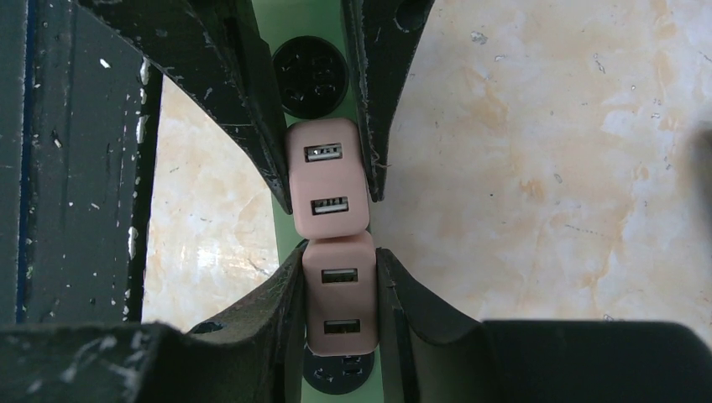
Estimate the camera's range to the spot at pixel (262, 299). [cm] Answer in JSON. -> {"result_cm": 8.9}
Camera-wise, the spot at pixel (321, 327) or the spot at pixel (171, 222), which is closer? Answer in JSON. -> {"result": "spot at pixel (321, 327)"}
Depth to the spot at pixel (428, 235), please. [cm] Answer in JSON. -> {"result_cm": 20.0}
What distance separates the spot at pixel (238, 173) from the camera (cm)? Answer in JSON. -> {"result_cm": 20.0}
